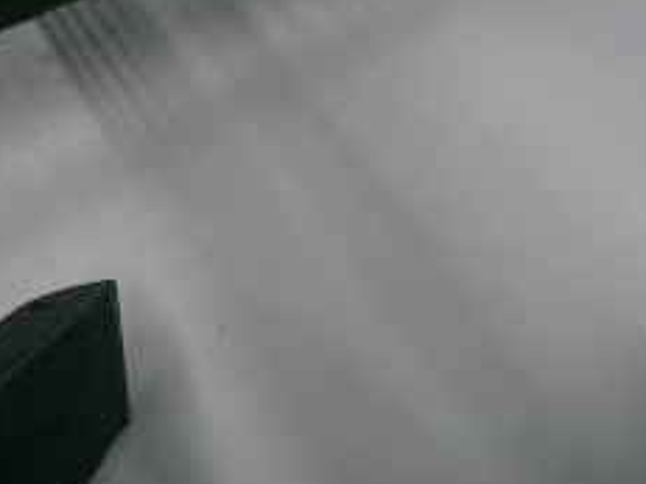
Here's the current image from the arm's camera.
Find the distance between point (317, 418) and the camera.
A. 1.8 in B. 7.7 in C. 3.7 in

C

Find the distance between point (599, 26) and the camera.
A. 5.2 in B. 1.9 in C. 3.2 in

A

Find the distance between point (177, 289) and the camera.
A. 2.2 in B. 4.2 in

B

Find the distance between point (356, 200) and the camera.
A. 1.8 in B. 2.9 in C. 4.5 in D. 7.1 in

C

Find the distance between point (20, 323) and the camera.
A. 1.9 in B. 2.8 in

B

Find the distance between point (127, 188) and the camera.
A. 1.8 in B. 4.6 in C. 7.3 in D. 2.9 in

B

